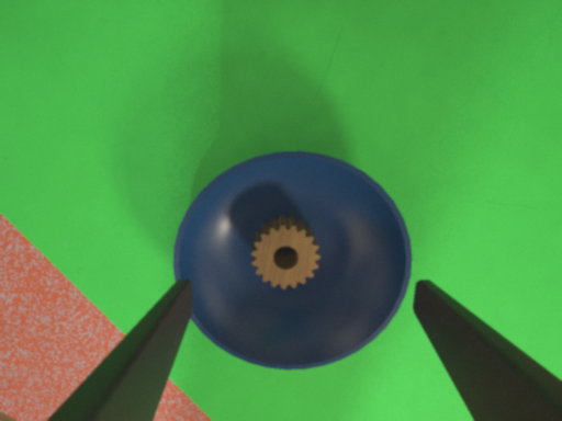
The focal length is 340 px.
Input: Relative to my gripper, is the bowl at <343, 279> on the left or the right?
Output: right
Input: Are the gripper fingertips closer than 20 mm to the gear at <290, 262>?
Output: no
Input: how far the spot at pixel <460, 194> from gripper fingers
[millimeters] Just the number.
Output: 115
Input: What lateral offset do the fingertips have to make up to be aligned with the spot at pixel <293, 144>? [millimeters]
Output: left: 2
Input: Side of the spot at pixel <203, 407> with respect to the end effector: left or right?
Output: left
